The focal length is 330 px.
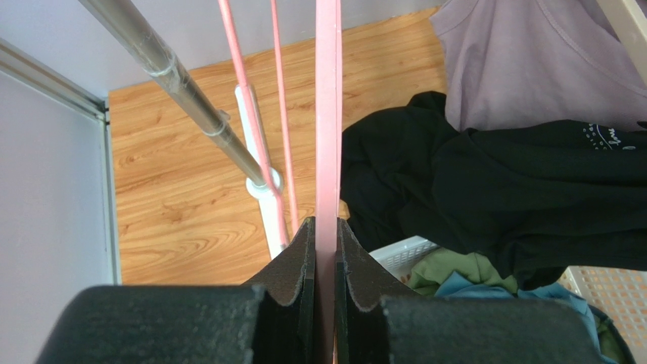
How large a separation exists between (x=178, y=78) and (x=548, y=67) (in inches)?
12.33

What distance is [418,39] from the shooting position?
601mm

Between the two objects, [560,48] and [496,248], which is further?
[496,248]

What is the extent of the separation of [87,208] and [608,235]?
0.738 m

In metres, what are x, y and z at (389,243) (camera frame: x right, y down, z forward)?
(0.089, 0.085, 0.474)

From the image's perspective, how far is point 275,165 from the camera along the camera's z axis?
56.9 cm

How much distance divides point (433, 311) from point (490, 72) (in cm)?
36.6

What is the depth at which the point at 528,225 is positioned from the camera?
1.095 feet

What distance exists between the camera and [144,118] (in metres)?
0.615

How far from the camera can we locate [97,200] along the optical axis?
60.5 cm

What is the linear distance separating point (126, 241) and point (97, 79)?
306 millimetres

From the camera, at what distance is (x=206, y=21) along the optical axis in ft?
1.734

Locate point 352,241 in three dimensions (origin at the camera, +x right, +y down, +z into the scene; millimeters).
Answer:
(8, 19, 111)

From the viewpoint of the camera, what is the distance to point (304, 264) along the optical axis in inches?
3.58

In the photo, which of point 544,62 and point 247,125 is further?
point 247,125

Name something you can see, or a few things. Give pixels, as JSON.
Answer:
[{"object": "flat pink hanger", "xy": [328, 114]}]

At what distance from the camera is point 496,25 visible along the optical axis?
11.42 inches

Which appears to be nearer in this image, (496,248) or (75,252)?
(496,248)
